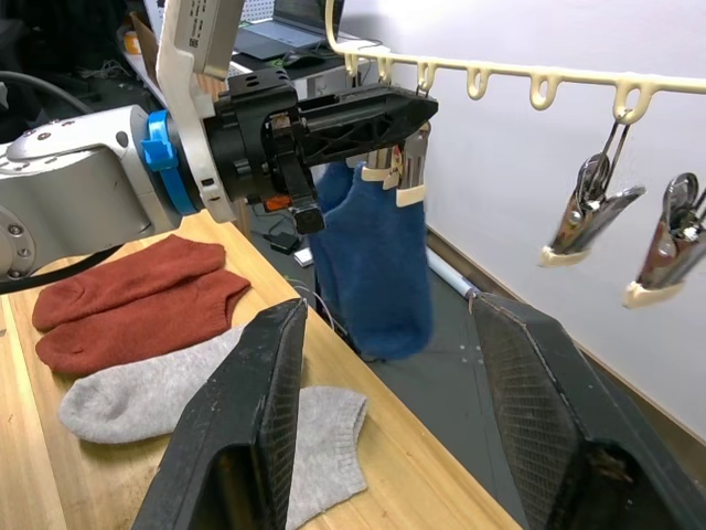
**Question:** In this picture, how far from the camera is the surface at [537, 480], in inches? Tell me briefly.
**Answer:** In camera coordinates, the surface at [537, 480] has a depth of 2.7 in.

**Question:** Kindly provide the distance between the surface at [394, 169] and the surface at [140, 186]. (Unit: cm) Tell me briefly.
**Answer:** distance from the surface at [394, 169] to the surface at [140, 186] is roughly 15.0 cm

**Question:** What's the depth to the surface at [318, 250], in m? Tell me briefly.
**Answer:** In camera coordinates, the surface at [318, 250] has a depth of 0.385 m.

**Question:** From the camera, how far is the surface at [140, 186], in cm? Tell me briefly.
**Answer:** The surface at [140, 186] is at a depth of 20.3 cm.

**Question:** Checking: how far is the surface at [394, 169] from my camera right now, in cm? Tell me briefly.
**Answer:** Along the camera's viewing axis, the surface at [394, 169] is 27.8 cm out.

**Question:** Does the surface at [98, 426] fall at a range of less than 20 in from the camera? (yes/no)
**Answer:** yes

